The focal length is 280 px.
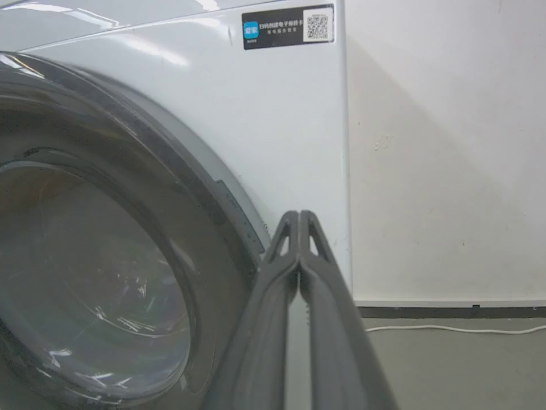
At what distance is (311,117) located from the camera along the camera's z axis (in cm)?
20.9

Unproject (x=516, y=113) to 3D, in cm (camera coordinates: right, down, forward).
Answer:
(60.5, -22.8, 63.3)

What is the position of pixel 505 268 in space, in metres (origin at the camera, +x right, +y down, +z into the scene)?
(0.665, 0.183, 0.740)

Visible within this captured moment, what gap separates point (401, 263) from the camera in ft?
2.637

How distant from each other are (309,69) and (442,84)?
637 millimetres

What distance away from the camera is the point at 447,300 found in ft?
2.628

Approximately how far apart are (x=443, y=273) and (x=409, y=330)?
0.201 meters

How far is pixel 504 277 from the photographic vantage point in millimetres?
747

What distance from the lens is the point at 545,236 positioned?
0.697 metres

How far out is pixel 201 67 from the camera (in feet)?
0.704

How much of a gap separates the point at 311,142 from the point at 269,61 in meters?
0.066

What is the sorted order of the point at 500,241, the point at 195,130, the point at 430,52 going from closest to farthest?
the point at 195,130
the point at 430,52
the point at 500,241

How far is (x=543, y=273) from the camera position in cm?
72.4

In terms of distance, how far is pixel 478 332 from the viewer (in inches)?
29.61

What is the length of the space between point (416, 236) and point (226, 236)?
28.44 inches

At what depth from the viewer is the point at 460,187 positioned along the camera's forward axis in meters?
0.709

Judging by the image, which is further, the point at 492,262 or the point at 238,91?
the point at 492,262

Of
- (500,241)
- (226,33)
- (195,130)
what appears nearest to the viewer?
(226,33)

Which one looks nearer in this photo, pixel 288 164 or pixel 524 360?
pixel 288 164

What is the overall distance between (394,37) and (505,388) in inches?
34.67

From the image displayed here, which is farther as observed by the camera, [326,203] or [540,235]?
[540,235]

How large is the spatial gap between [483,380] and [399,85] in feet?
2.482

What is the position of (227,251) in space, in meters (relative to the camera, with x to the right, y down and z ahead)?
(-0.034, 0.035, 0.209)
